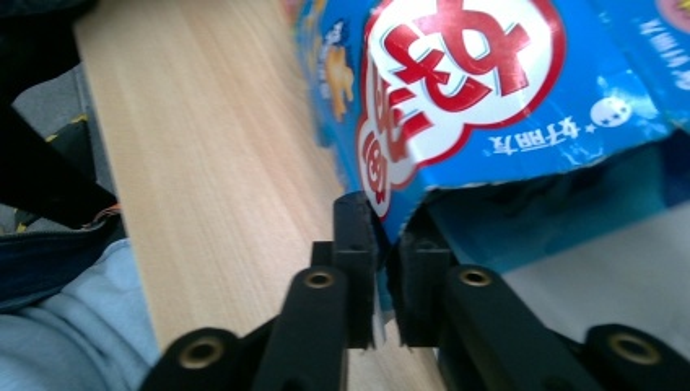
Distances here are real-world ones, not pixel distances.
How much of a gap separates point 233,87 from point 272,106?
3.2 centimetres

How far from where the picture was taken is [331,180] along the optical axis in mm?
161

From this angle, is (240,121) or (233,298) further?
(240,121)

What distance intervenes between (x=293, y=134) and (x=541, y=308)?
12.8cm

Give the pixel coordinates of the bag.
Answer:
(487, 90)

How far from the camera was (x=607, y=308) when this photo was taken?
0.114 meters

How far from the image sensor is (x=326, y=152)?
167mm

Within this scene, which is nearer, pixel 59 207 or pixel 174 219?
pixel 174 219

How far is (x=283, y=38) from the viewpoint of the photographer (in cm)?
20.3

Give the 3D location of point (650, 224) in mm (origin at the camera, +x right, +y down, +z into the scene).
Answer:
(103, 10, 119)

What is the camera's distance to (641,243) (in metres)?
0.117

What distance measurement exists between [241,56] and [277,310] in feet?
0.484

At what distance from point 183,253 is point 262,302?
0.052m

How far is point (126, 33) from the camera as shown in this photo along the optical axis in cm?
25.4

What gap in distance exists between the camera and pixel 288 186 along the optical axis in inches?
6.56

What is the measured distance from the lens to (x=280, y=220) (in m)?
0.162

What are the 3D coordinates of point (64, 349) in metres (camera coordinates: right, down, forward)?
(-0.156, 0.086, 0.195)
